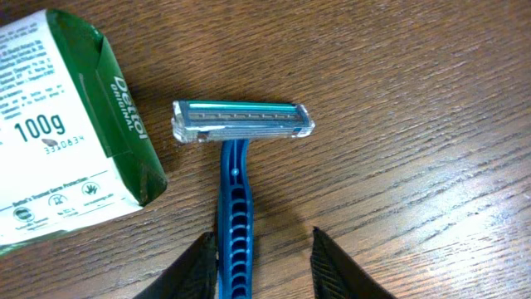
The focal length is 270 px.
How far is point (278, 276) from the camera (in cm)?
10.6
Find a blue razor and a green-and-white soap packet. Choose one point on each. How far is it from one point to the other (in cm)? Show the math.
Blue razor: pixel (235, 212), depth ≈ 9.1 cm
Green-and-white soap packet: pixel (66, 124), depth ≈ 6.7 cm
Offset across the image ≈ 4.8 cm
Depth offset = 9.1 - 6.7 = 2.4 cm
Total distance = sqrt(offset across the image^2 + depth offset^2) = sqrt(4.8^2 + 2.4^2) = 5.4 cm
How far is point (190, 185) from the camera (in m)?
0.100
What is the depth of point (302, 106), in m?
0.093
